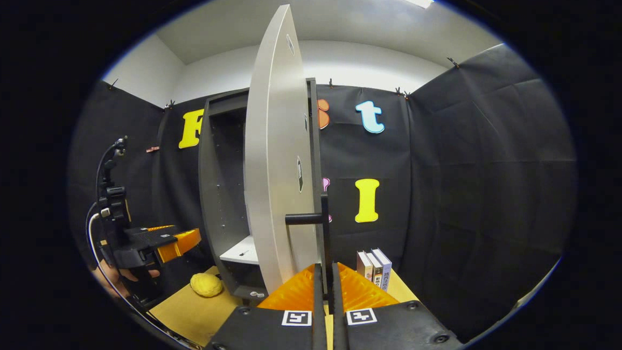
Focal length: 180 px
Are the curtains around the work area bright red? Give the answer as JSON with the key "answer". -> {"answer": "no"}
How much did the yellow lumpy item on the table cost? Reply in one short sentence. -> I can't tell its price from the photo.
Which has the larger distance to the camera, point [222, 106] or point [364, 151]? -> Point [364, 151].
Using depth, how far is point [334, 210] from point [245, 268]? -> 54.8 cm.
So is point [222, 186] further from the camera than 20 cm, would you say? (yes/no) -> Yes.
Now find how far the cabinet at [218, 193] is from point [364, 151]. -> 73.7 cm.
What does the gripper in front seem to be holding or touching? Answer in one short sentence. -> It seems to be gripping the black handle on the door.
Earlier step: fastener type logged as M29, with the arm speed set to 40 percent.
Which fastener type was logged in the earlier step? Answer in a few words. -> M29
